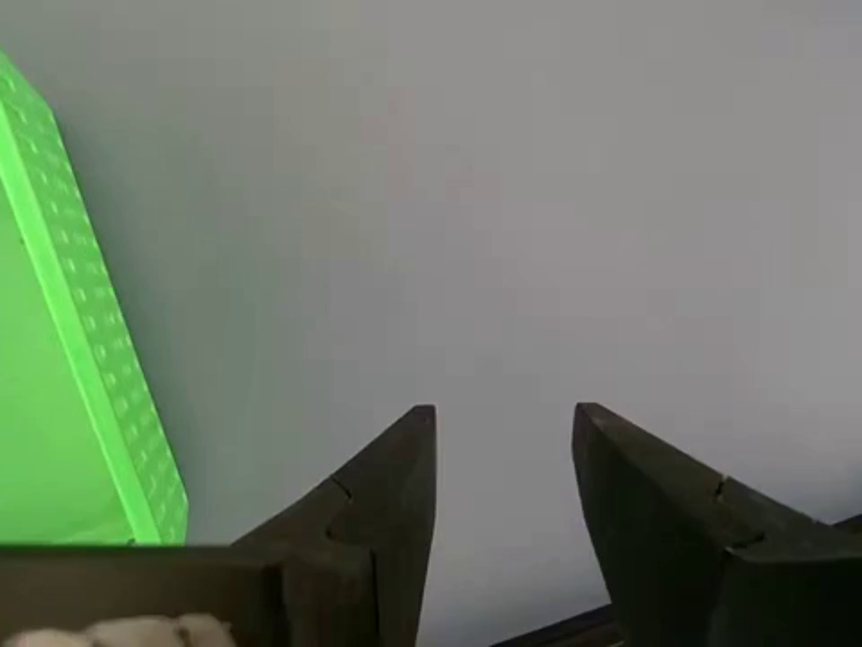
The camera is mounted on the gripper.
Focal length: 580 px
the green basket at (20, 450) left-right relation to gripper: left
the green basket at (20, 450) forward distance from tips along the gripper's pointing direction: 4cm
